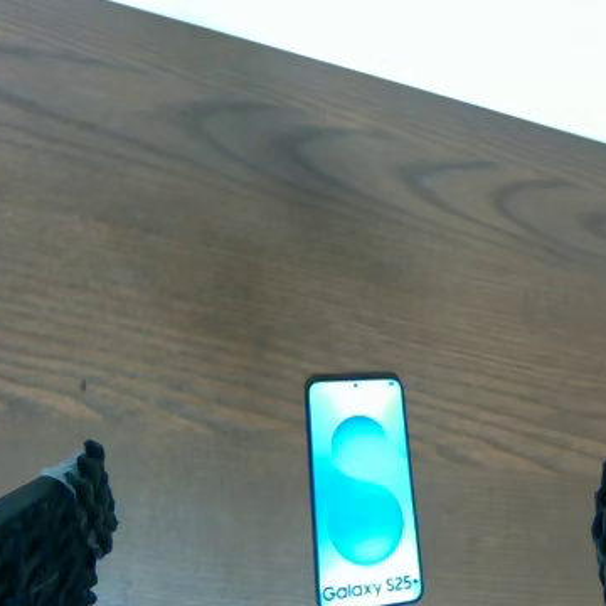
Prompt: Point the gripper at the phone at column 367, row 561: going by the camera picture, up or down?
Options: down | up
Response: down

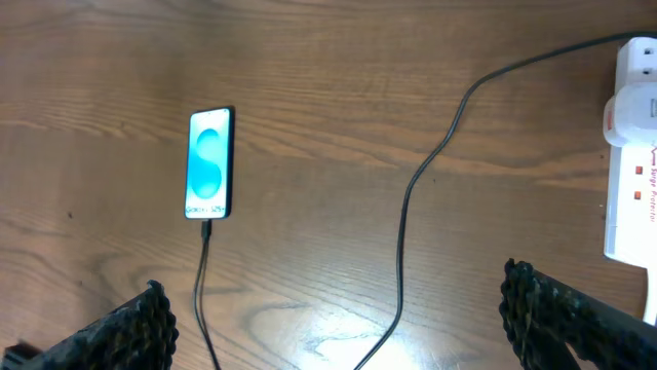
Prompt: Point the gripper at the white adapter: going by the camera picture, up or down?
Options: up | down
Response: up

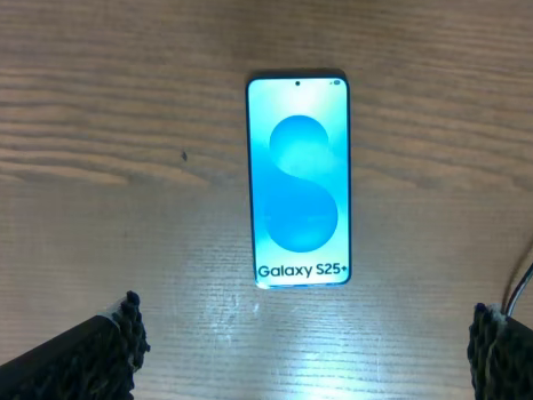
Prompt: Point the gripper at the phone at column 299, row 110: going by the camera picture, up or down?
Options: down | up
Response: up

